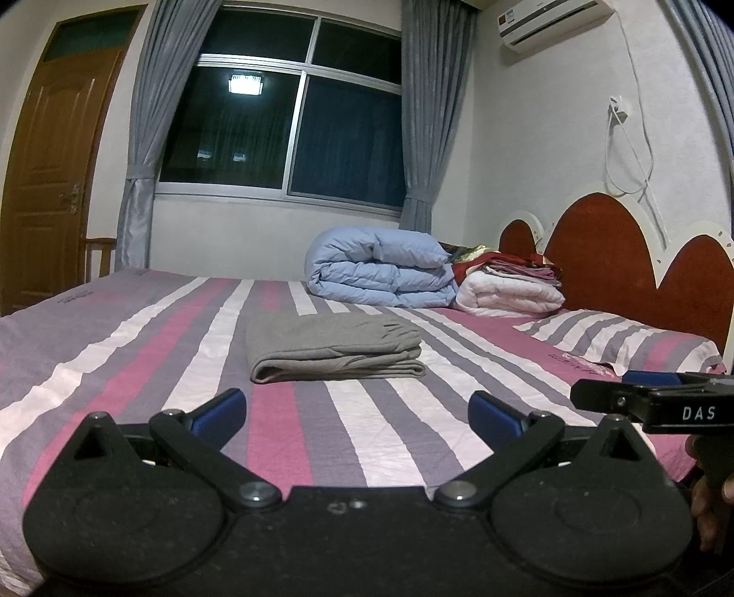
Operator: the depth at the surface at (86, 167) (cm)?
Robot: 139.5
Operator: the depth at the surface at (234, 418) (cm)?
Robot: 12.4
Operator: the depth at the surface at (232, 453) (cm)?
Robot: 27.4
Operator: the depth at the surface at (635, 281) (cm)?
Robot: 97.1
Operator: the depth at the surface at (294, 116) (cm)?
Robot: 186.7
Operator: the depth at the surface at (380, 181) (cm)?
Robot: 212.3
